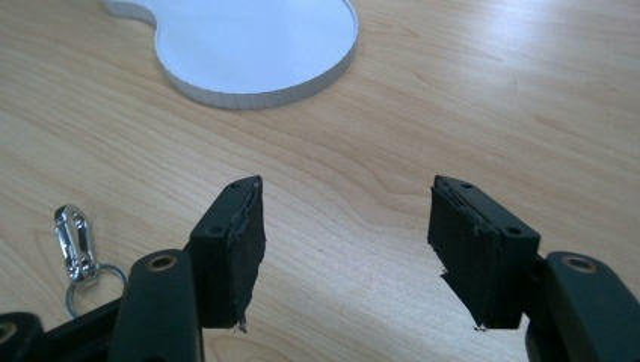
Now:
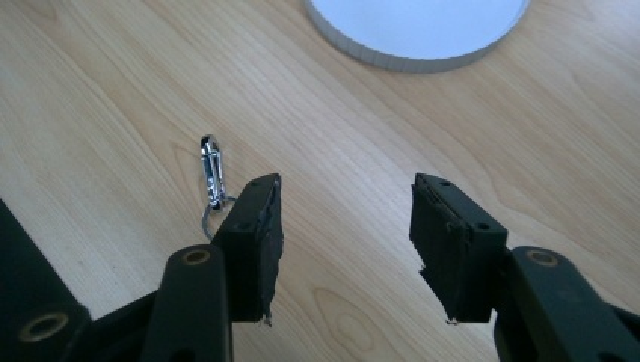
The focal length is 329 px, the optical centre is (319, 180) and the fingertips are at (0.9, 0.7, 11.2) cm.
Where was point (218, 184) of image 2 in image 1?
[82, 252]
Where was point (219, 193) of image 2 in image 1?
[85, 264]
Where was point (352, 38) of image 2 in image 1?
[210, 89]
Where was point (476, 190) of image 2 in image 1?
[362, 187]
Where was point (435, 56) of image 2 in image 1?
[289, 85]
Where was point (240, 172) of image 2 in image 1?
[113, 238]
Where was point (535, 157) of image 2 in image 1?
[407, 144]
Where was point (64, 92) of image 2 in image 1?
out of view
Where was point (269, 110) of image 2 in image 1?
[141, 172]
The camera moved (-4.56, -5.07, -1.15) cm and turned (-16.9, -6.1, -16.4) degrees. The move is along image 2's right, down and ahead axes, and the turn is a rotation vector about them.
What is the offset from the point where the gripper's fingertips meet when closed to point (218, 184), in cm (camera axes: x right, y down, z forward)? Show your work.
Match in image 1: (82, 252)
Lens distortion: small
With the camera's turn undone = (82, 252) rotated by (16.9, 6.1, 16.4) degrees = (133, 93)
Parallax in y = 93 - 184 = -91 px
Pixels from centre = 93 - 180 = -87 px
Depth = (focal length * move down - pixels from centre * move ahead) / parallax = (329 * (-5.07) - (-87) * (-1.15)) / (-91) = (-1668.03 - 100.05) / (-91) = -1768.08 / (-91) = 19.4 cm
Right of the camera = (x - centre x) * depth / focal length = (218 - 319) * 19.4 / 329 = -6.0 cm
Down from the camera = (y - centre y) * depth / focal length = (184 - 180) * 19.4 / 329 = 0.2 cm
Offset = (right, down, depth) - fingertips = (-6.0, 0.2, 19.4) - (0.9, 0.7, 11.2) = (-6.9, -0.5, 8.2) cm
Between the fingers? no
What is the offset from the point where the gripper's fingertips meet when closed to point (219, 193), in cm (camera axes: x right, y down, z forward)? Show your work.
Match in image 1: (85, 264)
Lens distortion: small
With the camera's turn undone = (85, 264) rotated by (16.9, 6.1, 16.4) degrees = (135, 105)
Parallax in y = 105 - 193 = -88 px
Pixels from centre = 105 - 180 = -75 px
Depth = (focal length * move down - pixels from centre * move ahead) / parallax = (329 * (-5.07) - (-75) * (-1.15)) / (-88) = (-1668.03 - 86.25) / (-88) = -1754.28 / (-88) = 19.9 cm
Right of the camera = (x - centre x) * depth / focal length = (219 - 319) * 19.9 / 329 = -6.0 cm
Down from the camera = (y - centre y) * depth / focal length = (193 - 180) * 19.9 / 329 = 0.8 cm
Offset = (right, down, depth) - fingertips = (-6.0, 0.8, 19.9) - (0.9, 0.7, 11.2) = (-6.9, 0.1, 8.7) cm
Between the fingers? no
